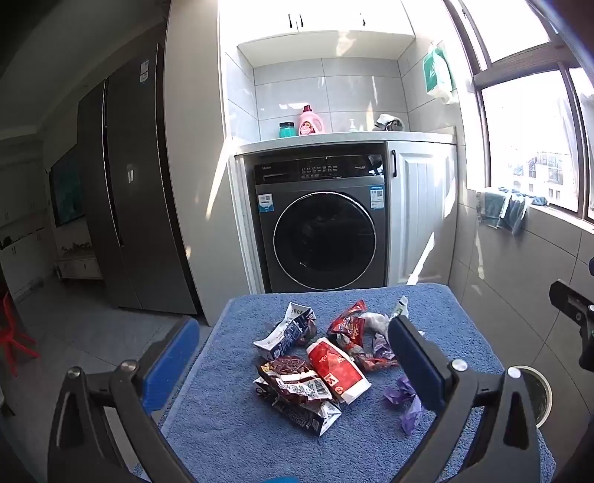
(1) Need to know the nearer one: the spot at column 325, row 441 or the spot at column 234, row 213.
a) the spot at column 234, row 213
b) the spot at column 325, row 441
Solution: b)
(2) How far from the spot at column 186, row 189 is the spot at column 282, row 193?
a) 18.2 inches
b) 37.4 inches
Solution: a)
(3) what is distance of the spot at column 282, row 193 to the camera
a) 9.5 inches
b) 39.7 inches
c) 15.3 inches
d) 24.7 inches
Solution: b)
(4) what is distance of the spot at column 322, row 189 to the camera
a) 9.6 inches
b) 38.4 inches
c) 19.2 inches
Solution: b)
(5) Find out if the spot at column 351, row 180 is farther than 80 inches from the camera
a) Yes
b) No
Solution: b)
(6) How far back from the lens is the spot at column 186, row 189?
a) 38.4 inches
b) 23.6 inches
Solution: a)
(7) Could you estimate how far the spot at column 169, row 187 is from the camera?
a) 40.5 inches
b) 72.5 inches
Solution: a)
